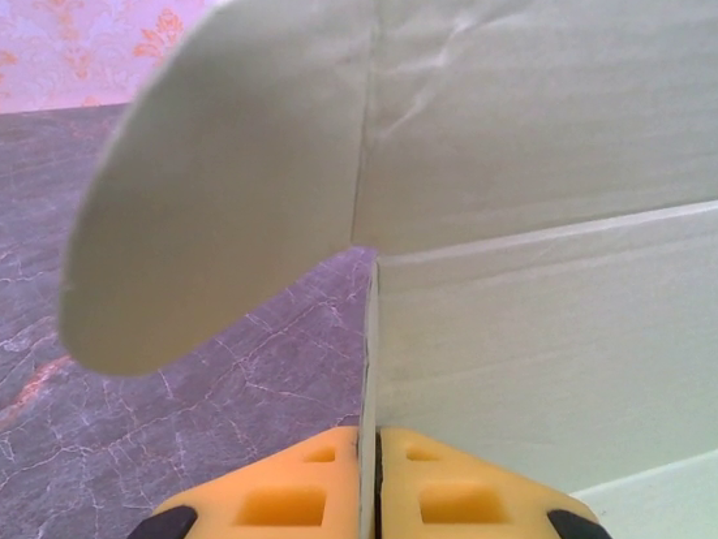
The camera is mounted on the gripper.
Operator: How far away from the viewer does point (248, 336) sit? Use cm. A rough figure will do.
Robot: 23 centimetres.
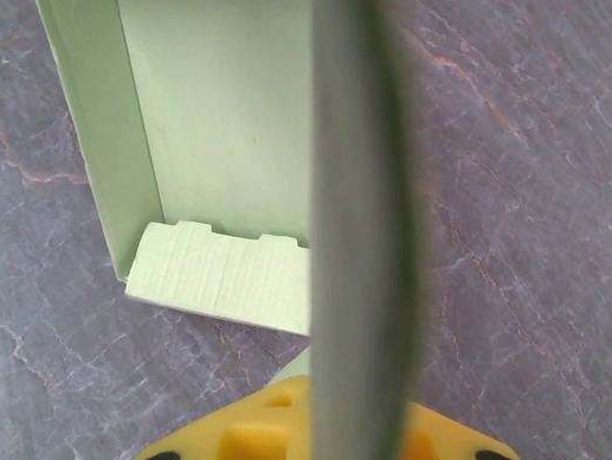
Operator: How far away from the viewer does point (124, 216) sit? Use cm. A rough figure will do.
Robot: 22 centimetres.
